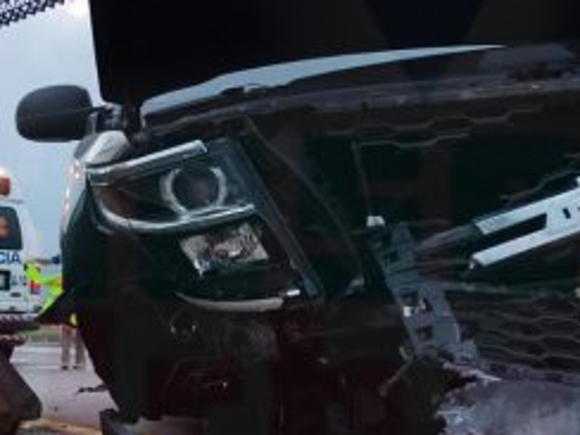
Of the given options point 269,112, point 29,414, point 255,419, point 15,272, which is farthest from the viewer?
point 15,272

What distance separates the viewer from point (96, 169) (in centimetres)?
313

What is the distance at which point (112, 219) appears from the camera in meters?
3.08

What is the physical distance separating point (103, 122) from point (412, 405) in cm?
150

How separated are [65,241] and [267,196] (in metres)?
0.88

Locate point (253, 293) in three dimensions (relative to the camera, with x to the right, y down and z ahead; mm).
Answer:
(-92, 197, 2983)

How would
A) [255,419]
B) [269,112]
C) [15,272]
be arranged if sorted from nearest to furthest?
[269,112], [255,419], [15,272]

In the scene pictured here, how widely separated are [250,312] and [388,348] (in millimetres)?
384

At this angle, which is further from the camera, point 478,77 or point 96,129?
point 96,129

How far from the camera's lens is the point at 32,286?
1338 centimetres

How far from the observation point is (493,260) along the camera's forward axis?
112 inches

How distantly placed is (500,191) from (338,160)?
1.50ft

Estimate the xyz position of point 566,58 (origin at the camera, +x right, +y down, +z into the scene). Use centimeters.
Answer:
(78, -45, 322)

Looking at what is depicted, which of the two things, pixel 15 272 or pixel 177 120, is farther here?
pixel 15 272

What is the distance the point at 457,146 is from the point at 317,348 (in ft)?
2.16

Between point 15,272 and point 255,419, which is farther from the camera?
point 15,272

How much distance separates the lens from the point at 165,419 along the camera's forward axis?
378 centimetres

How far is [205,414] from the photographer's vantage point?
359 centimetres

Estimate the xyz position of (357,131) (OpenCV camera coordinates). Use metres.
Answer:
(0.17, -0.21, 2.94)

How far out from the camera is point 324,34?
4392 mm

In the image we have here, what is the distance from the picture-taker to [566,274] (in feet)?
9.76

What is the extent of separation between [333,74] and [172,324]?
2.79 ft

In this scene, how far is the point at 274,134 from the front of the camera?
9.48 feet
